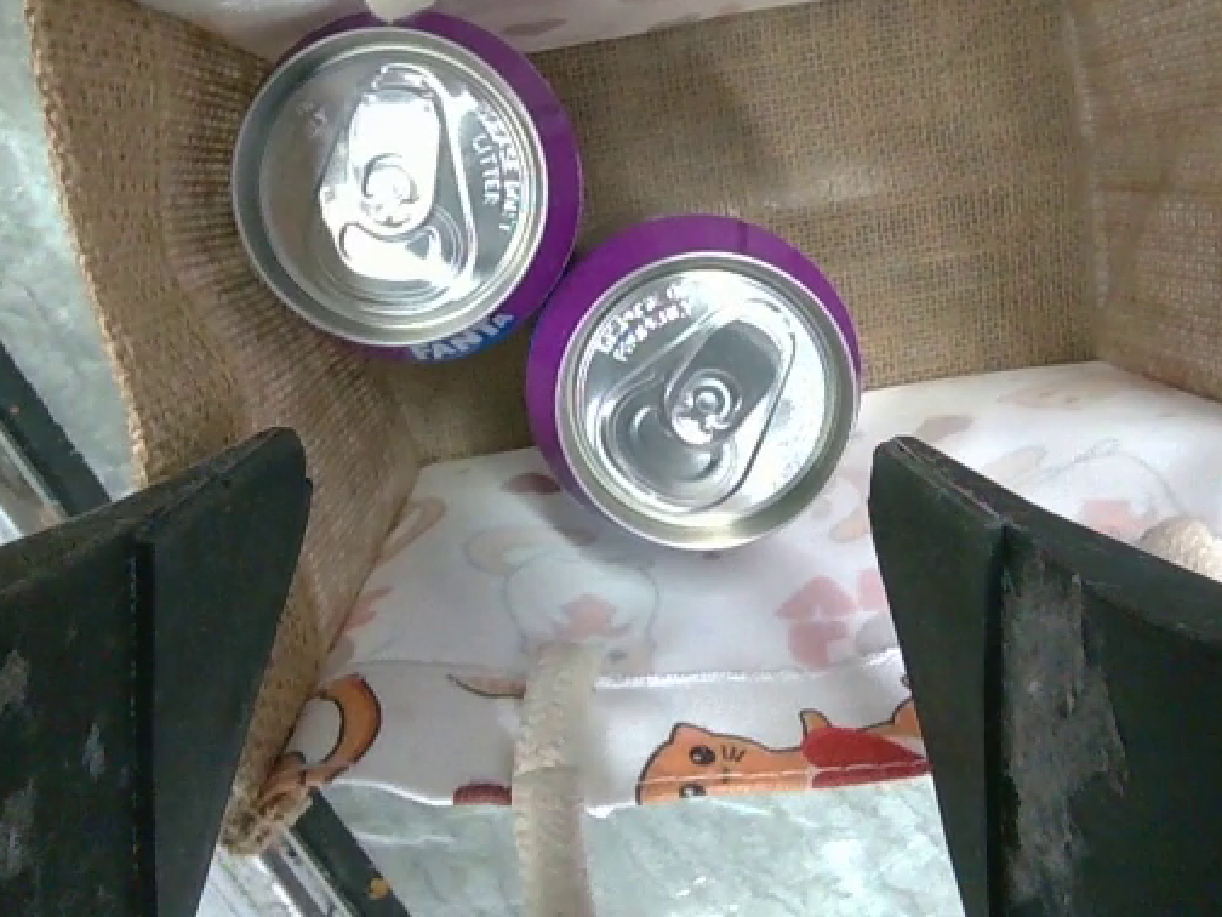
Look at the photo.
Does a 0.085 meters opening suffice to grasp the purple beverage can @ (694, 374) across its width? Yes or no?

Yes

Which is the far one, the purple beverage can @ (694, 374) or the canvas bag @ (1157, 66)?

The canvas bag

